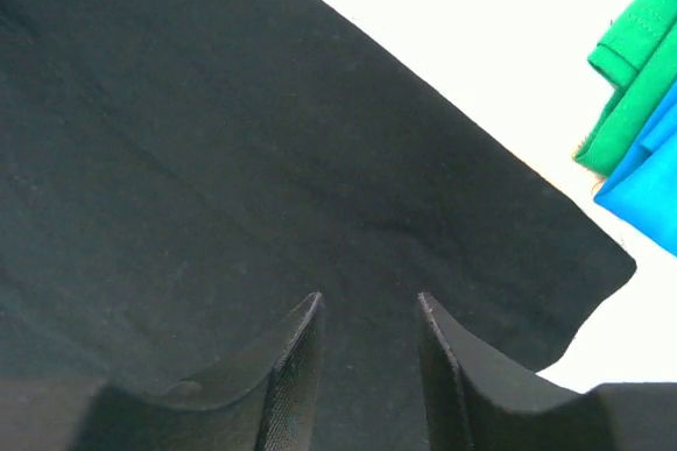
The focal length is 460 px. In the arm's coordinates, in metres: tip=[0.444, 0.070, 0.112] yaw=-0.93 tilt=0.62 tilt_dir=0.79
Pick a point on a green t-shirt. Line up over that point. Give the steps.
Green t-shirt: at (648, 46)
Spot straight below the gripper: (391, 231)
Gap right in the image ≈ 0.112 m
Gap up in the image ≈ 0.089 m
Image right, in the arm's axes = (cos(yaw), sin(yaw)) = (cos(-0.93), sin(-0.93)) = (0.598, -0.802)
Image up, in the arm's axes = (-sin(yaw), cos(yaw)) = (0.802, 0.598)
Move = gap right · image right + gap up · image up = 0.112 · (0.598, -0.802) + 0.089 · (0.802, 0.598) = (0.138, -0.037) m
Goal = tip + move = (0.444, 0.070) + (0.138, -0.037) = (0.582, 0.033) m
Distance to move = √(0.138² + (-0.037)²) = 0.143 m
Lined up before the move (within 0.02 m)? 0.143 ≥ 0.02, so no
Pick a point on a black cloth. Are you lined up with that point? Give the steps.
Black cloth: at (221, 156)
Spot straight below the gripper: (391, 231)
Gap right in the image ≈ -0.091 m
Gap up in the image ≈ 0.039 m
Image right, in the arm's axes = (cos(yaw), sin(yaw)) = (cos(-0.93), sin(-0.93)) = (0.598, -0.802)
Image up, in the arm's axes = (-sin(yaw), cos(yaw)) = (0.802, 0.598)
Move = gap right · image right + gap up · image up = -0.091 · (0.598, -0.802) + 0.039 · (0.802, 0.598) = (-0.023, 0.096) m
Goal = tip + move = (0.444, 0.070) + (-0.023, 0.096) = (0.421, 0.166) m
Distance to move = √((-0.023)² + 0.096²) = 0.099 m
Lined up (within 0.02 m)? 0.099 ≥ 0.02, so no
